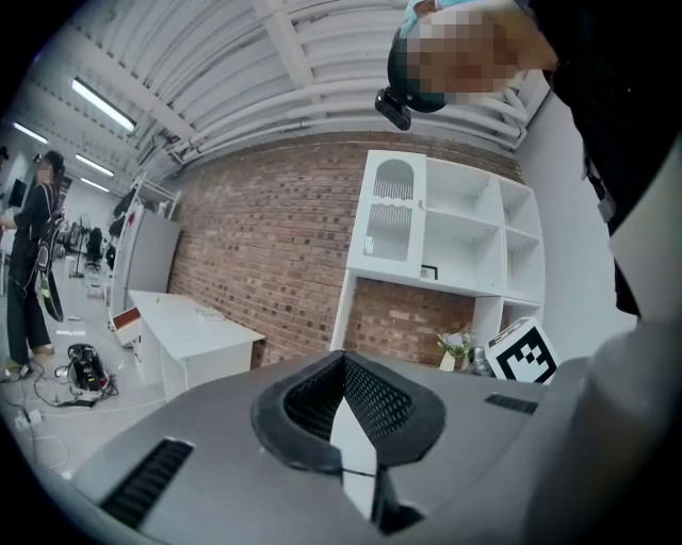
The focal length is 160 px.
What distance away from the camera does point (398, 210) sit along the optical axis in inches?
26.02

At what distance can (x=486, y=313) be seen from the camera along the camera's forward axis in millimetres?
610

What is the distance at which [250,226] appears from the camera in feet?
3.981

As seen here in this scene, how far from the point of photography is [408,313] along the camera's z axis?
2.890ft

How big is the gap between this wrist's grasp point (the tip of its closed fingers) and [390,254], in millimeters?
573

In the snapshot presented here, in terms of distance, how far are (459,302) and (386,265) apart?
1.962ft

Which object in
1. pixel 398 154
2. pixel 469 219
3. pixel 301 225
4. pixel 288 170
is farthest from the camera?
pixel 288 170

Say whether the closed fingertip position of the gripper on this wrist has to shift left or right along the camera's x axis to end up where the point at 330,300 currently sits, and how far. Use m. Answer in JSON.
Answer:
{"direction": "left", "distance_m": 0.077}

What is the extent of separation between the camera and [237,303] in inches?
44.31

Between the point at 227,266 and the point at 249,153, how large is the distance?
50.94 inches

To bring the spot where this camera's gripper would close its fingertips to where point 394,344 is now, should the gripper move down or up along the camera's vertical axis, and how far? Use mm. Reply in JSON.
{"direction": "down", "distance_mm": 385}

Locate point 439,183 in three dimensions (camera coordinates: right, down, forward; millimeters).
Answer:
(587, -522, 812)

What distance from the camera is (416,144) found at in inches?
41.34

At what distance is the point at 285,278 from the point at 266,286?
161 millimetres

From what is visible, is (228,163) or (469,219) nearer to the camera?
(469,219)

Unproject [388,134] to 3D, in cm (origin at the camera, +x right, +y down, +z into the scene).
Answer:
(40.1, -117.3, 111.5)

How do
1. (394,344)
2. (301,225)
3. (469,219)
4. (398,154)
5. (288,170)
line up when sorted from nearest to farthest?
1. (469,219)
2. (398,154)
3. (394,344)
4. (301,225)
5. (288,170)

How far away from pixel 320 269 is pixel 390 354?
68.3cm

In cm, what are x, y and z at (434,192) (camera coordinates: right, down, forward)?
(58.9, -49.9, 88.5)

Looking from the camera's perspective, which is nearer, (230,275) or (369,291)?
(369,291)

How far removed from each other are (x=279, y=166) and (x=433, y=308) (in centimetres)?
166.6

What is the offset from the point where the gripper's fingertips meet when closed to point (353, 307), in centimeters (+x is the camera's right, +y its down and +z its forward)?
(6.0, 17.1, 84.0)

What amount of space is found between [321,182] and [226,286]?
115.0 cm

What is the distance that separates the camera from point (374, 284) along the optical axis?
0.945 meters

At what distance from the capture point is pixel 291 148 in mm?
1289

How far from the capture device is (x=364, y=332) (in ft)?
2.995

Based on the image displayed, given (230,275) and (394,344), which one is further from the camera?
(230,275)
